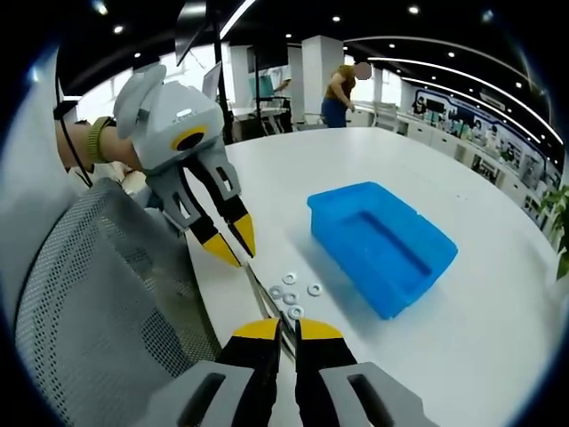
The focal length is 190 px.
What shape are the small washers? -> Round, ring-shaped
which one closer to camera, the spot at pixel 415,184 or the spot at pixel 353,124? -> the spot at pixel 415,184
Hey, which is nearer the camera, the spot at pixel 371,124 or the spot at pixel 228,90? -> the spot at pixel 371,124
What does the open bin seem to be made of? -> The bin seems to be made of plastic.
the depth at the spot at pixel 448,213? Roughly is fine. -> 0.28 meters
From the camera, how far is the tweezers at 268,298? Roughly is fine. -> 0.18 meters
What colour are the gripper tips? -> Yellow and black
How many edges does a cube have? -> A cube has 12 edges.
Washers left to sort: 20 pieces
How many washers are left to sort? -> 20 pieces
